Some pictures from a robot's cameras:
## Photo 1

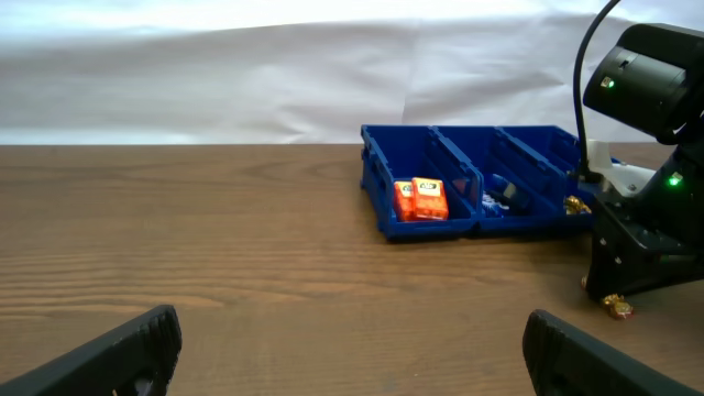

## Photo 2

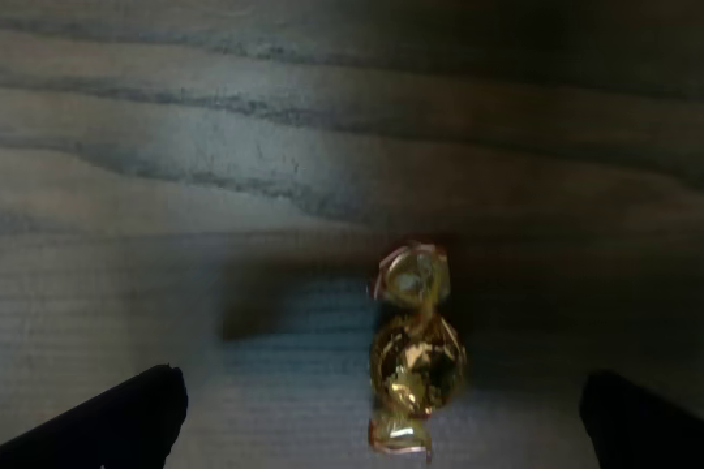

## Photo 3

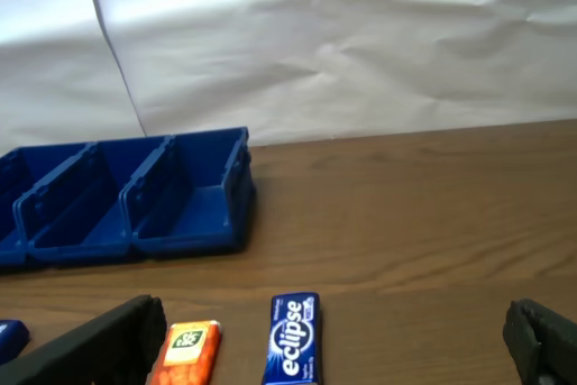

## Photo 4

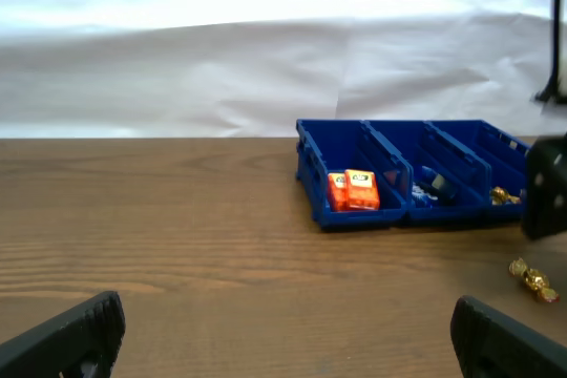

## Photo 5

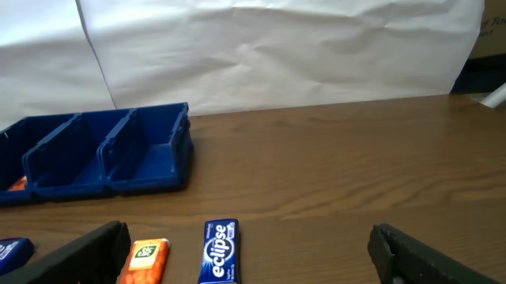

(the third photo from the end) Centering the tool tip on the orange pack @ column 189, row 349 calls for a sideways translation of one hundred ten millimetres to the left.
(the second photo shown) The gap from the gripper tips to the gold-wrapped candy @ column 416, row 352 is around nine millimetres.
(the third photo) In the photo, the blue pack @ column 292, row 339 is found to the left of the gripper.
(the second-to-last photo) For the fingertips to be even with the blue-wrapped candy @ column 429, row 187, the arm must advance three hundred fifty-three millimetres.
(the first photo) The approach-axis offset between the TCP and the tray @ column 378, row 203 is three hundred three millimetres.
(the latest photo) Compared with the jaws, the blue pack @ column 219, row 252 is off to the left.
